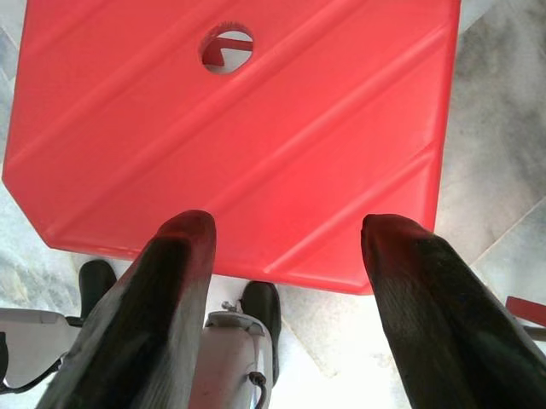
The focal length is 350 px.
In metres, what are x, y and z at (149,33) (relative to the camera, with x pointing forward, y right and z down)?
(0.198, -0.072, -0.097)

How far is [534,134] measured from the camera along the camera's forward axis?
602 millimetres

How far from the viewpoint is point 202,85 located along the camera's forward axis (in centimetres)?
19.5

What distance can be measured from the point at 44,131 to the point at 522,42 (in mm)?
749

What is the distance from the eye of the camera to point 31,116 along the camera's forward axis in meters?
0.203

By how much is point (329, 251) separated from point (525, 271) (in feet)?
1.940

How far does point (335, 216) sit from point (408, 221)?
0.328 feet

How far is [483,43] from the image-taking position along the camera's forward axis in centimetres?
61.0

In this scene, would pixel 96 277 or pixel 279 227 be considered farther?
pixel 96 277

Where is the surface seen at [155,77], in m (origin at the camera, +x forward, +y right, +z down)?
(0.198, -0.068, -0.071)

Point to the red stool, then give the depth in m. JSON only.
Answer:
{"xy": [256, 128], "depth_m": 0.193}

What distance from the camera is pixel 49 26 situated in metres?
0.203

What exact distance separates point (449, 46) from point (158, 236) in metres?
0.194

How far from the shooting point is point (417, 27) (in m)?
0.190

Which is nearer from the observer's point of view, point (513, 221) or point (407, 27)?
point (407, 27)

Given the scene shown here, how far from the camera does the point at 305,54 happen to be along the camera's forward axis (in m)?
0.192

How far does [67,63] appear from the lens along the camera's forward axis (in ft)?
0.662
